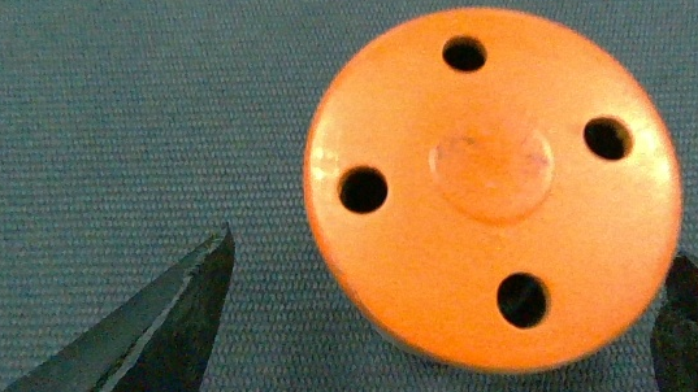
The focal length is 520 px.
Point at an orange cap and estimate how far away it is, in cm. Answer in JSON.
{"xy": [494, 187], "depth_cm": 6.9}
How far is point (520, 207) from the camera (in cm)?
6.9
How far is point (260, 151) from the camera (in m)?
0.148
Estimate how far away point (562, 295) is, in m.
0.071
